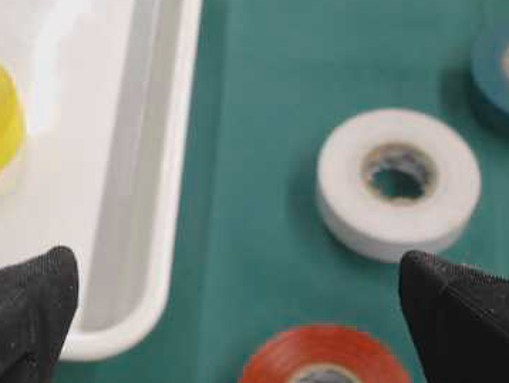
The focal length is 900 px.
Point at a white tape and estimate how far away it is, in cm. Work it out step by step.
Position in the image: (380, 219)
Endpoints: (317, 185), (481, 185)
Apparent span = 481 - 317 = 164 px
Physical span ≈ 7.6 cm
Distance from the camera = focal length · physical span / apparent span = 900 · 7.6 / 164 = 41.7 cm
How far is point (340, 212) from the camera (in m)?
0.415
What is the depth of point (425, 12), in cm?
50.5
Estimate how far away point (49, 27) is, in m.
0.494
